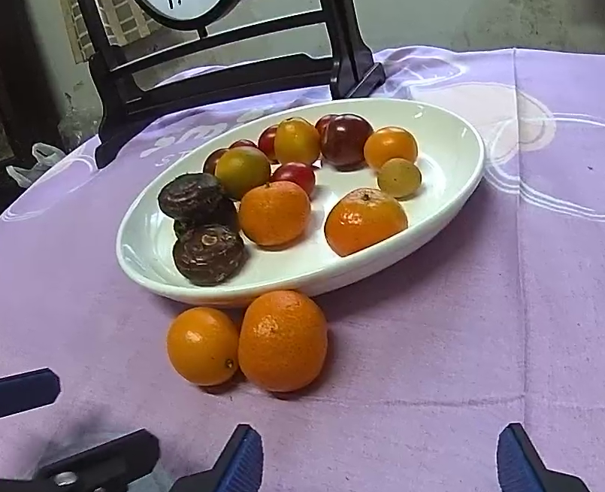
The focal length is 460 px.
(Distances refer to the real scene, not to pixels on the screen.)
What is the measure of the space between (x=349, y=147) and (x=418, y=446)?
0.740 ft

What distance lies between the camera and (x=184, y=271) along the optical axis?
0.265m

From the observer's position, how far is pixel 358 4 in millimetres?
999

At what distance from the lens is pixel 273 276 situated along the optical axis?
0.264 meters

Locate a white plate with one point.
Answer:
(455,194)

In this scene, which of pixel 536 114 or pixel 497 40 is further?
pixel 497 40

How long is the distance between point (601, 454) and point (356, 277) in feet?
0.443

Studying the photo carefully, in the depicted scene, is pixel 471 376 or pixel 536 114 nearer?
pixel 471 376

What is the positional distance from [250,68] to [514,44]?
70.9cm

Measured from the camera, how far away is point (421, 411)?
0.581 feet

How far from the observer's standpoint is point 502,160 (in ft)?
0.961

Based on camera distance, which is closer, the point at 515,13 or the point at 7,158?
the point at 515,13

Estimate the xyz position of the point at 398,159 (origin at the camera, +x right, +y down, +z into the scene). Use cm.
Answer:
(6.0, -5.6, 28.9)

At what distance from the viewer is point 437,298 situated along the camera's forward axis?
0.224 meters

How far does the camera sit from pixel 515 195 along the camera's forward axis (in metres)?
0.259

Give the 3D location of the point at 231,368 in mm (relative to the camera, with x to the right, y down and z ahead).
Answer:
(-34, 55, 208)

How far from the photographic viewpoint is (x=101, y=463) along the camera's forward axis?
13.7 centimetres

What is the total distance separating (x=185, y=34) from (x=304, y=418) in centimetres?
128.1
